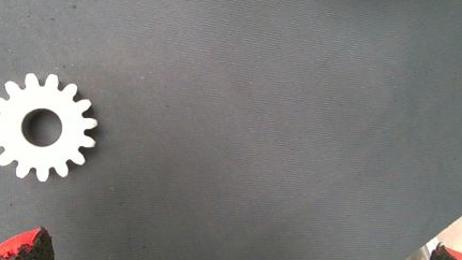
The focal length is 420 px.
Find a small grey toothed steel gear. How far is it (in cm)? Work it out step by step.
Position in the image: (38, 97)
Opposite edges: (17, 164), (61, 90)
Span in pixels = √((61 − 17)² + (164 − 90)²) = 86 px
True span ≈ 3.3 cm
Distance from the camera = focal length × true span / span in pixels = 420 × 3.3 / 86 = 16.1 cm
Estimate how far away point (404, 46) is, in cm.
23.2
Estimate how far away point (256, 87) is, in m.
0.209
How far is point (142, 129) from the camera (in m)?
0.194
